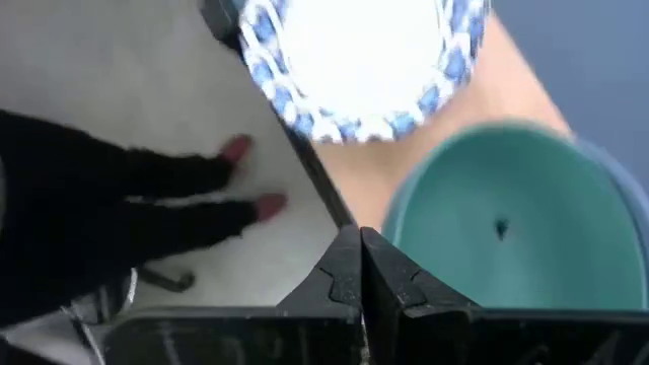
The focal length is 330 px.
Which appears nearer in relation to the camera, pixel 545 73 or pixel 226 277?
pixel 545 73

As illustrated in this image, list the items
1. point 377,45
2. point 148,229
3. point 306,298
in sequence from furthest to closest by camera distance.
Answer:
1. point 148,229
2. point 377,45
3. point 306,298

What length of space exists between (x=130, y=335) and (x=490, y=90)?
1.072ft

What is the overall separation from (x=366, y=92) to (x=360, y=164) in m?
0.071

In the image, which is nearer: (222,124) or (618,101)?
(618,101)

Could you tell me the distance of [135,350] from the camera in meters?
0.034

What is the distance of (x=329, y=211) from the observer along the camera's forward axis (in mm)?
1179

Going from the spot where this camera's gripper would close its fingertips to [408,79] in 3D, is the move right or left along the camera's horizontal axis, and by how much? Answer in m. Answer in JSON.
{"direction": "right", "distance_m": 0.054}

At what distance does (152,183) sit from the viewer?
2.768 ft

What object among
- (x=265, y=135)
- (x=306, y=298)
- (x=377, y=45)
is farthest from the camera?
(x=265, y=135)

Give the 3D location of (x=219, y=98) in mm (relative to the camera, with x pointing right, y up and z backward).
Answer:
(-432, 342, -1292)

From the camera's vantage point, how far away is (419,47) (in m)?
0.256

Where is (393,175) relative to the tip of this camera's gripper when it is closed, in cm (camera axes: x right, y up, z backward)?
(5.1, 2.7, -19.6)

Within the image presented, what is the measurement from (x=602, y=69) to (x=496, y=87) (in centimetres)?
11.6

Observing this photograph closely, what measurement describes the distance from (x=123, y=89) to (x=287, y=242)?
3.245ft

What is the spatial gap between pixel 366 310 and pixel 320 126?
202mm

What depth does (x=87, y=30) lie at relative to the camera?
4.756 ft

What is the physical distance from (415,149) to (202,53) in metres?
1.275

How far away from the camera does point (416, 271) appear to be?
71 millimetres

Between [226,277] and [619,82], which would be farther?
[226,277]

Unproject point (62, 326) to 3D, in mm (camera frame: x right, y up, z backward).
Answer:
(-1091, -585, -1319)

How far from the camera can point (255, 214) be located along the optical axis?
116.2 cm

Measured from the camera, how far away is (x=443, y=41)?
247 millimetres

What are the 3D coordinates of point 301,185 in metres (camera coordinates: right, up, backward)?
(-0.097, -0.001, -1.210)

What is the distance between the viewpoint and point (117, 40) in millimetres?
1412

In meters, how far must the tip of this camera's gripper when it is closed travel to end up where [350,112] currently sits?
0.183

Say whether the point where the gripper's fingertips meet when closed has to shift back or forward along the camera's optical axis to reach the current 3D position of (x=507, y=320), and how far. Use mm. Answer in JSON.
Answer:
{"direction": "back", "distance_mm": 76}
